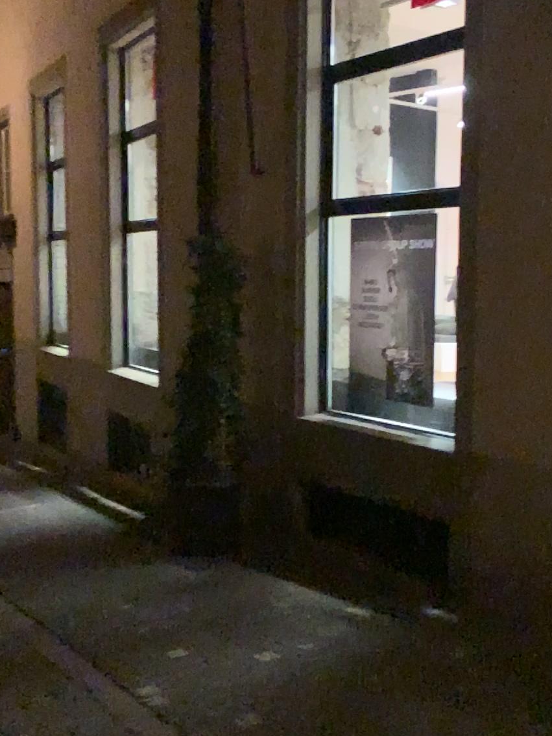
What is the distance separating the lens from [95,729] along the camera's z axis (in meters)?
4.06

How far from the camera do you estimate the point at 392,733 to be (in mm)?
3924

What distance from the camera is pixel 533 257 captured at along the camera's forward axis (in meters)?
4.86

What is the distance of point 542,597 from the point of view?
490 centimetres

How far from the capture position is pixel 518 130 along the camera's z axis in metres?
4.90
